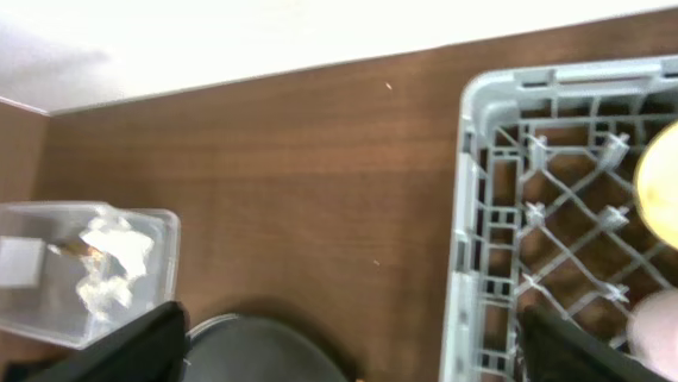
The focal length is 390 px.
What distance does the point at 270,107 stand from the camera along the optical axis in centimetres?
55.7

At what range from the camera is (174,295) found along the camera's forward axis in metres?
0.579

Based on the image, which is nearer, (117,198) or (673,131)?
(673,131)

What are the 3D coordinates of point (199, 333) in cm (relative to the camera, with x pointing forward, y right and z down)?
(52.3, -18.6, 19.0)

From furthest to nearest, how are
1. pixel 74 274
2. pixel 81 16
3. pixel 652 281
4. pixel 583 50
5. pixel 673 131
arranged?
1. pixel 74 274
2. pixel 81 16
3. pixel 583 50
4. pixel 652 281
5. pixel 673 131

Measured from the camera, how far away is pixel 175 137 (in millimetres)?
643

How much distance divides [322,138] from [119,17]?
280 millimetres

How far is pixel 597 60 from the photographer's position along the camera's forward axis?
367 mm

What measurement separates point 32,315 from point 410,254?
0.667 metres

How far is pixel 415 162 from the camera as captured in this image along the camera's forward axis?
438 mm

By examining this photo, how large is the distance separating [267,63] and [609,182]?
43.1cm

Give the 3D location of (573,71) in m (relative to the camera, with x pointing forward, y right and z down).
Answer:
(0.284, 0.179, -0.091)

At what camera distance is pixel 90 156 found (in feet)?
2.461

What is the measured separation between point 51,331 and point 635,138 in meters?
0.741

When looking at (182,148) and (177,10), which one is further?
(182,148)

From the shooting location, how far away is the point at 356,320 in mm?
439

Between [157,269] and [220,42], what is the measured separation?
0.344 metres

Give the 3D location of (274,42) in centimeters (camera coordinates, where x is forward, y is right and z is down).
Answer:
(47.9, -8.0, -18.6)

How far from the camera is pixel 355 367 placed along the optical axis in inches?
16.92

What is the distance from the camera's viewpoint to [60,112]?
2.746 ft

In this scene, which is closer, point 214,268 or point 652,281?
point 652,281

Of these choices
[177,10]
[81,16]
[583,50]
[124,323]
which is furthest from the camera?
[124,323]

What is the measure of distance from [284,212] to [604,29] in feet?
1.347
